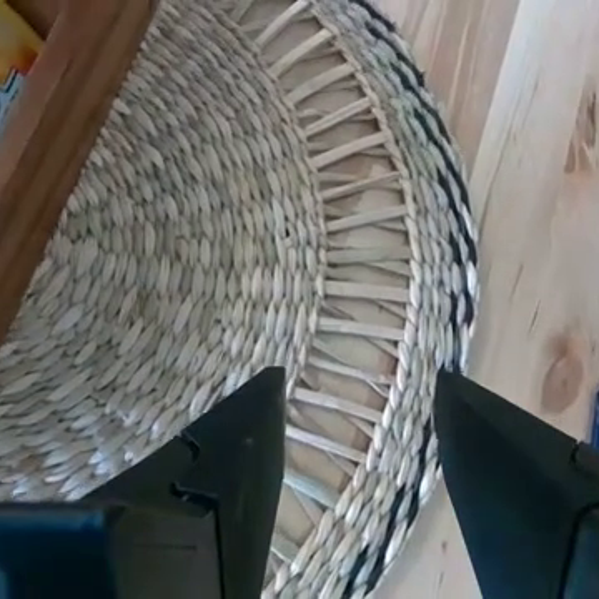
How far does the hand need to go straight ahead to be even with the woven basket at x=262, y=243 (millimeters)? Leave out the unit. 105
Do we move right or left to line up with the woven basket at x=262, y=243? left
